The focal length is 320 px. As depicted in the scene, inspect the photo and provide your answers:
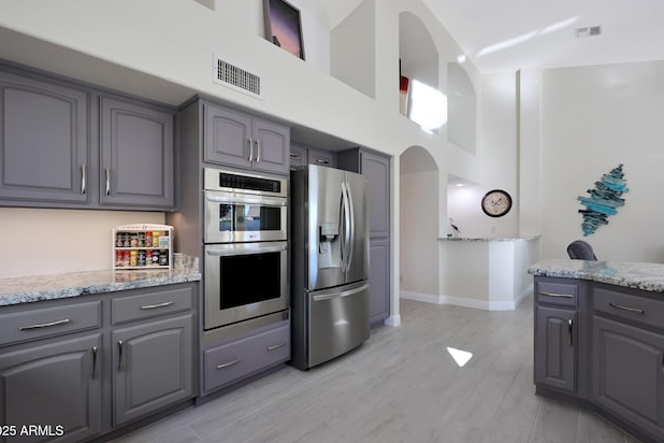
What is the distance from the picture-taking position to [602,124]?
5.68 metres

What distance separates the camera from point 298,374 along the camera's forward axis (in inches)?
103

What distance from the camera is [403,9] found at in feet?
13.0

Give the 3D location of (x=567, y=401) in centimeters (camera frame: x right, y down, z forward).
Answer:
(158, 121, 215)

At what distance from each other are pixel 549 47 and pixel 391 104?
356cm

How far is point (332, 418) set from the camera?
2.00 m

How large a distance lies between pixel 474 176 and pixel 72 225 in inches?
240

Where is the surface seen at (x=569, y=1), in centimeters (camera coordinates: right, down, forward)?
(311, -287, 420)

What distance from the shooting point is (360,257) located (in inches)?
123

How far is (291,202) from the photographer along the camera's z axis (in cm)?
276

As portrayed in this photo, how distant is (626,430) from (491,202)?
16.6 feet

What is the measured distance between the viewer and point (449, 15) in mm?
4639

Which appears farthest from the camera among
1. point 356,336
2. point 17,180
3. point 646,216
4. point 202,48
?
point 646,216

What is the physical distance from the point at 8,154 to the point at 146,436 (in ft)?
5.69

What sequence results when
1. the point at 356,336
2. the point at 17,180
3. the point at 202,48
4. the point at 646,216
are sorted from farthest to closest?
the point at 646,216 > the point at 356,336 > the point at 202,48 > the point at 17,180

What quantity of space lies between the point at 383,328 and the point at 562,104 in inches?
215

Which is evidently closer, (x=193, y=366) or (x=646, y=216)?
(x=193, y=366)

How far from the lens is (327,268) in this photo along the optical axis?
109 inches

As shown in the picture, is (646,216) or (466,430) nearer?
(466,430)

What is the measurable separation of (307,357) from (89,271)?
5.62 feet

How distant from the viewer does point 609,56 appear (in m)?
5.39

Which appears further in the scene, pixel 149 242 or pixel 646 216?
pixel 646 216

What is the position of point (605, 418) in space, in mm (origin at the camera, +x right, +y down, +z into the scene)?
(1671, 1206, 1959)
